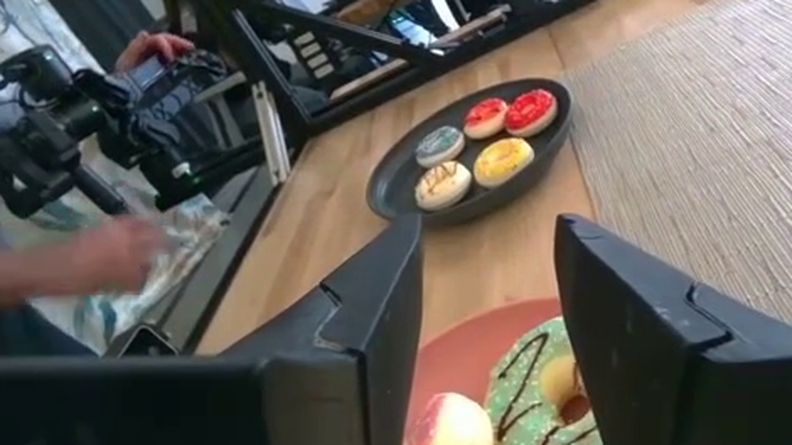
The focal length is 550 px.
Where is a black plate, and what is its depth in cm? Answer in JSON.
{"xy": [395, 176], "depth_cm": 51.7}
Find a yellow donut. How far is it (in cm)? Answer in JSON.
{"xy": [508, 154], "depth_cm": 44.0}
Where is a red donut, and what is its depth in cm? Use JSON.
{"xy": [535, 108], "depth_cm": 47.8}
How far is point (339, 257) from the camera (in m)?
0.474
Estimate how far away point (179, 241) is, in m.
3.004
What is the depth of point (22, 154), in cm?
66.5
